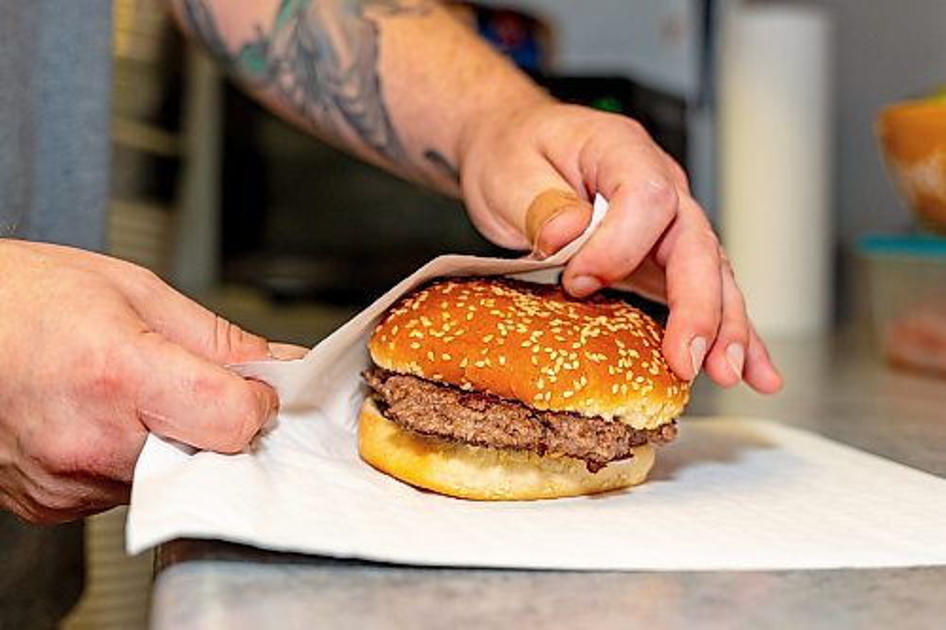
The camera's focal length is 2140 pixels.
(1) Need depth of the beef patty from the camera. Report lengths in cm. Roughly is fine.
Solution: 76 cm
(2) Please determine how far apart the bottom bun seen at column 487, row 464 and the beef patty seen at column 504, row 420 are. Report lengths in cm. Roughly is fine.
Solution: 2 cm
(3) Estimate, in the real 3D scene, the distance from the hamburger seen at column 517, row 392 to the sesame seed bun seen at column 532, row 347. Report lengths in cm. Roughly is fine.
Solution: 2 cm
(4) Along the viewing direction, how far away is the point at column 564, row 479, in cm? Roughly is fine.
Solution: 76 cm
(5) Compute the depth of the bottom bun seen at column 487, row 464 in camera coordinates. Report lengths in cm. Roughly is fine.
Solution: 75 cm
